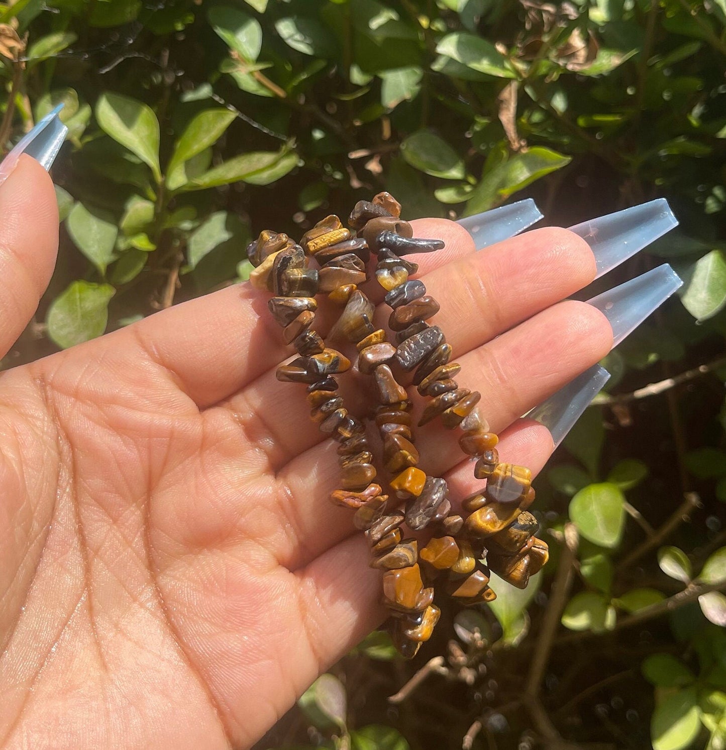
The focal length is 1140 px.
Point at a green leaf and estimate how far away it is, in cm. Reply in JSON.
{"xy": [247, 169], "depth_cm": 23.3}
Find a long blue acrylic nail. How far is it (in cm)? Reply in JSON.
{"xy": [625, 232], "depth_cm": 23.6}
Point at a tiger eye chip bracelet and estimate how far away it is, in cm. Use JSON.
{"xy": [393, 418], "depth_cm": 22.4}
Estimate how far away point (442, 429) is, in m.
0.234
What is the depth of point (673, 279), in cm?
23.1
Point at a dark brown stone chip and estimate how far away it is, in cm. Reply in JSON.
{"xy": [426, 503], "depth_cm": 22.2}
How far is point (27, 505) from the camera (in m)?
0.219
